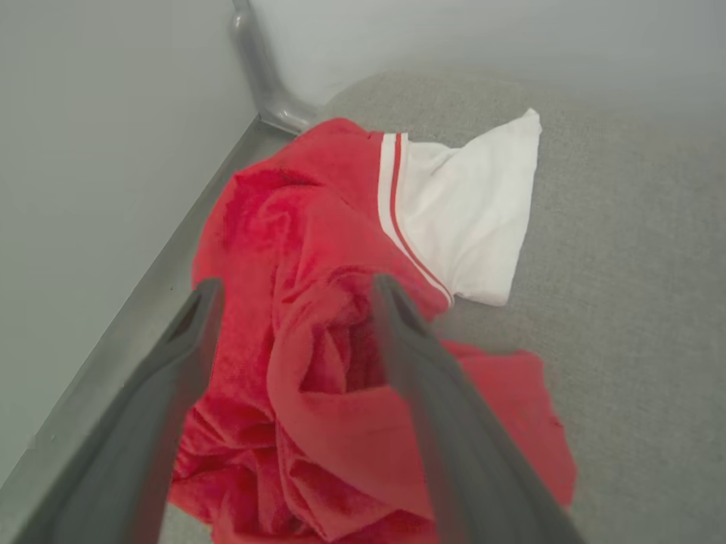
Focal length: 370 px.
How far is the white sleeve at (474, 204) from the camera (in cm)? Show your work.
True size: about 9.7 cm
Endpoints: (378, 196), (529, 210)
Size in the image = sqrt((529 - 378)^2 + (210 - 196)^2) = 152 px
Distance = focal length * true size / size in the image = 370 * 9.7 / 152 = 23.6 cm
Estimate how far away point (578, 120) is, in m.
0.265
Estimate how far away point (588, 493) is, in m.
0.167
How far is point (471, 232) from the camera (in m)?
0.223
